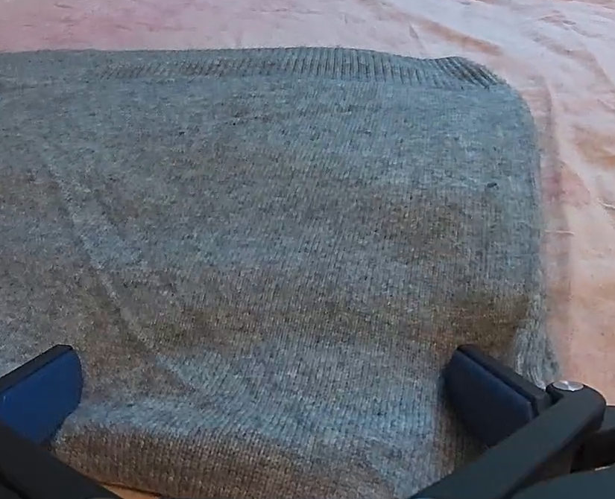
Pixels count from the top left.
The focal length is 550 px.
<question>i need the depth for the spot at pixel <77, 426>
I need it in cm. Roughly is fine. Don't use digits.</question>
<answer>Twelve centimetres</answer>
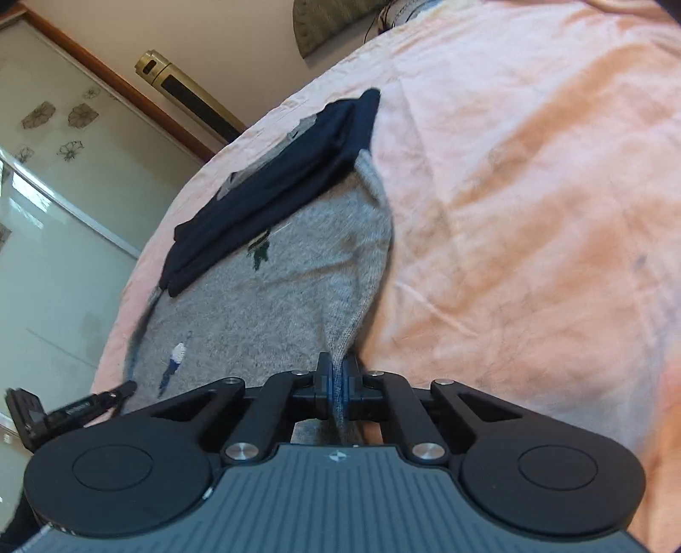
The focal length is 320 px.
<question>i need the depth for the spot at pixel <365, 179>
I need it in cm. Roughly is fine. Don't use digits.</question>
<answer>Twenty-one centimetres</answer>
